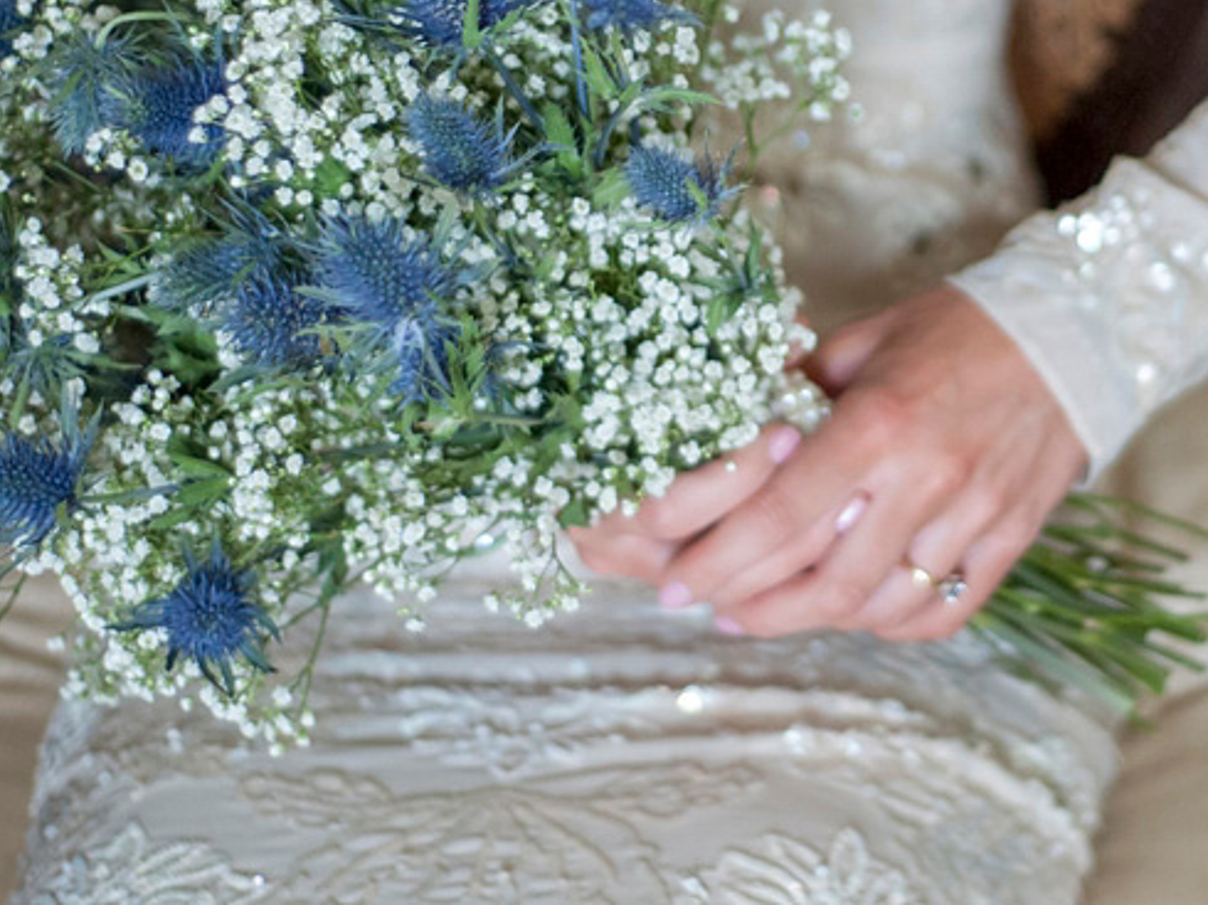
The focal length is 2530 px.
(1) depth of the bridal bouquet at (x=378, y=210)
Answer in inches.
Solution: The camera is 29.4 inches from the bridal bouquet at (x=378, y=210).
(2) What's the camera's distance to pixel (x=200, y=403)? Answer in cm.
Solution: Close to 80.2 centimetres.
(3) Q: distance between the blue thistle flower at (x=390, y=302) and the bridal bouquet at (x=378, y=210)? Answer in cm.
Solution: My estimate is 3.8 centimetres.
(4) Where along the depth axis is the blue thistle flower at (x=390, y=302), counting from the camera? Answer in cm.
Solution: The depth is 71.9 centimetres.
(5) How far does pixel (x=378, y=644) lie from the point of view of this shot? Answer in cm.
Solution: 98.1 centimetres or so.
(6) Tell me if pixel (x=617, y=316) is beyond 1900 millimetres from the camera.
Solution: no
